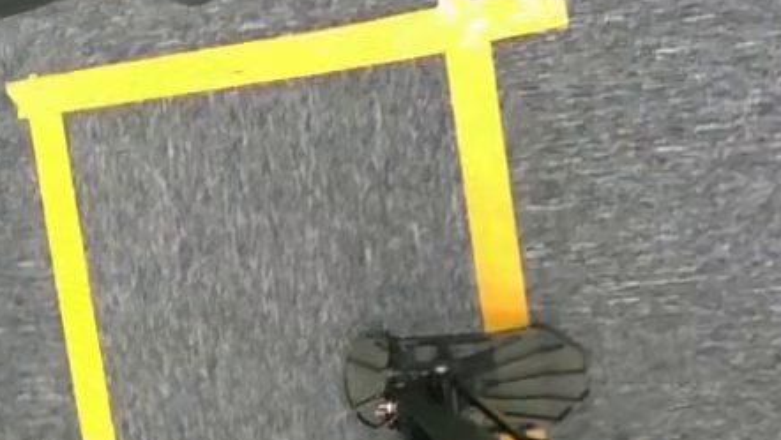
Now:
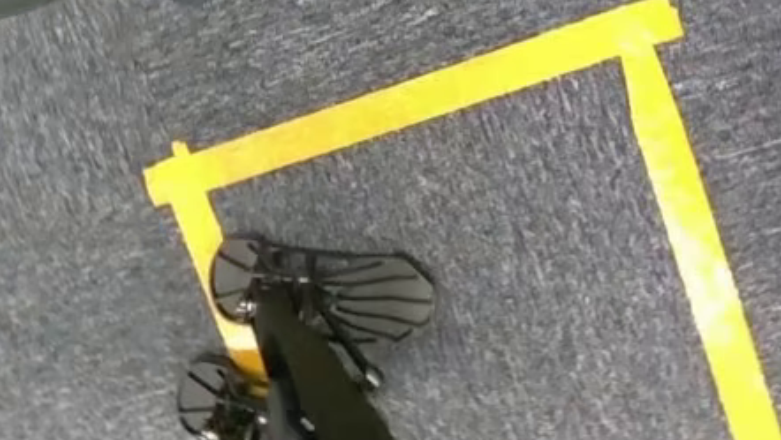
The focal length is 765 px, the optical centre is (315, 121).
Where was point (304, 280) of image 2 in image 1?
[435, 363]
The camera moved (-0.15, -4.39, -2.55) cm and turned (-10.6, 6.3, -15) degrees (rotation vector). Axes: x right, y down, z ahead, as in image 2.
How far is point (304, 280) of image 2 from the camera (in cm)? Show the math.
In image 1: (435, 363)
Lens distortion: small
Corrected for the turn = (435, 363) rotated by (10.6, -6.3, 15) degrees = (302, 225)
Disparity in y = 225 - 280 = -55 px
Pixels from centre = 225 - 121 = 104 px
Depth = (focal length * move down - pixels from centre * move ahead) / disparity = (765 * (-4.39) - 104 * (-2.55)) / (-55) = (-3358.35 - (-265.2)) / (-55) = -3093.15 / (-55) = 56.2 cm
